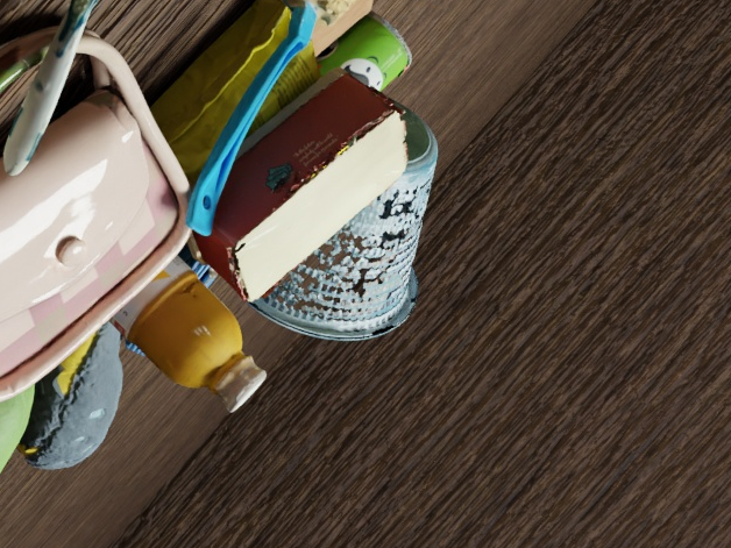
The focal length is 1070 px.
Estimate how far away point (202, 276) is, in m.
1.034
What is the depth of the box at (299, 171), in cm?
76.7
